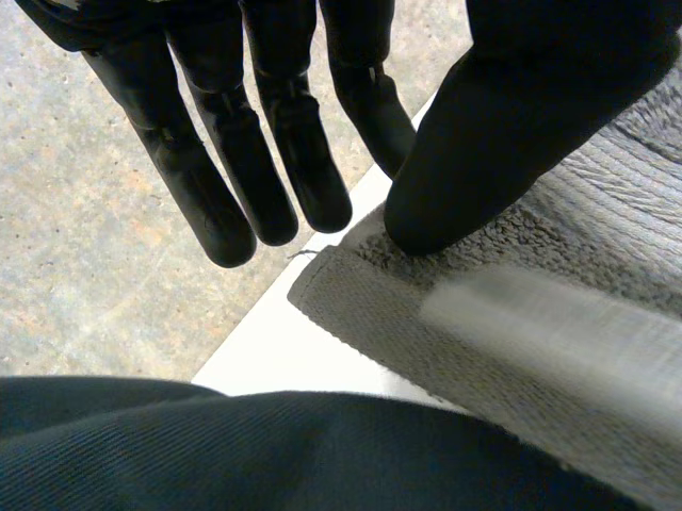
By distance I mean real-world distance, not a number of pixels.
What's the length of the vector from the spot at pixel <150, 162> to the spot at pixel <81, 66>?
Around 11.1 cm.
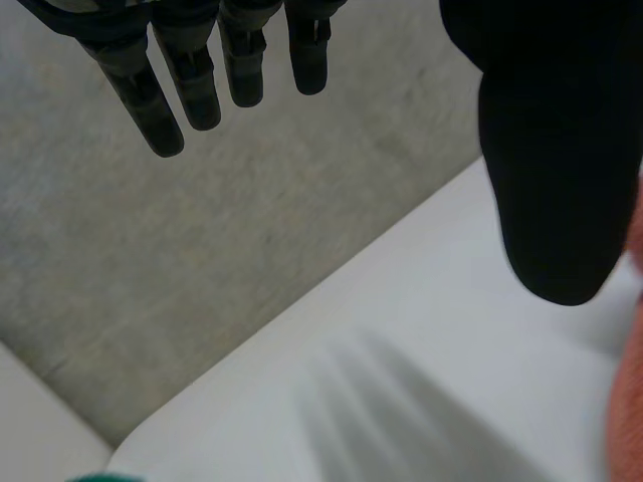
What's the length of the vector from the spot at pixel <128, 170> to the spot at pixel <223, 102>?
Around 16.0 cm.
